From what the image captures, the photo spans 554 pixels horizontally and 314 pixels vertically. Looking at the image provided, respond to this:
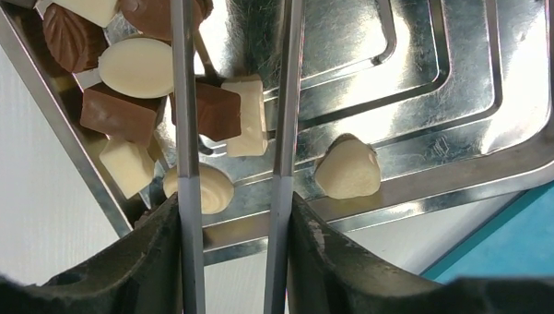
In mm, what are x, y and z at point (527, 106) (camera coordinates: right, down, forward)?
(122, -25, 205)

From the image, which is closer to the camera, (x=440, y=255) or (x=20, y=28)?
(x=20, y=28)

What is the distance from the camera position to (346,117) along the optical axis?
0.207 meters

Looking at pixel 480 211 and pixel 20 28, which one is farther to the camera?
pixel 480 211

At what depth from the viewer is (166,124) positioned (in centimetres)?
20.5

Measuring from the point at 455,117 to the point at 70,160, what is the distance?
0.209 meters

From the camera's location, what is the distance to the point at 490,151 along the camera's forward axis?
0.217 metres

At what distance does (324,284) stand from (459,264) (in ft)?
0.652

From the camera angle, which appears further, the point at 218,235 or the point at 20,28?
the point at 218,235

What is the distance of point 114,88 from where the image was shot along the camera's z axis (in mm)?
175

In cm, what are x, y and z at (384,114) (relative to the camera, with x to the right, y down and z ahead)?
(5.4, -2.2, 20.6)

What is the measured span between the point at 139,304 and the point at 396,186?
0.180 metres

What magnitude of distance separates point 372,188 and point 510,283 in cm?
17.5

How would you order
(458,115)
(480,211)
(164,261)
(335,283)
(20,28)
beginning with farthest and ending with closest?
(480,211)
(458,115)
(20,28)
(164,261)
(335,283)

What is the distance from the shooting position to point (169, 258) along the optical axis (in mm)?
95

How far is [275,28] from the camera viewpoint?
0.185 meters

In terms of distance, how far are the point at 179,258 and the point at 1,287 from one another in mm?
77

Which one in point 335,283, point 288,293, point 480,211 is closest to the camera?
point 335,283

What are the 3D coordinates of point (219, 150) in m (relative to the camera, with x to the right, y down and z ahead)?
(-0.031, -0.003, 0.214)

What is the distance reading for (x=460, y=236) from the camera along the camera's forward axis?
244mm

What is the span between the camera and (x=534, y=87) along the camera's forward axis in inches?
7.89

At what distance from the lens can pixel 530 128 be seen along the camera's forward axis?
0.211m

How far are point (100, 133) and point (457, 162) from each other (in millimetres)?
192
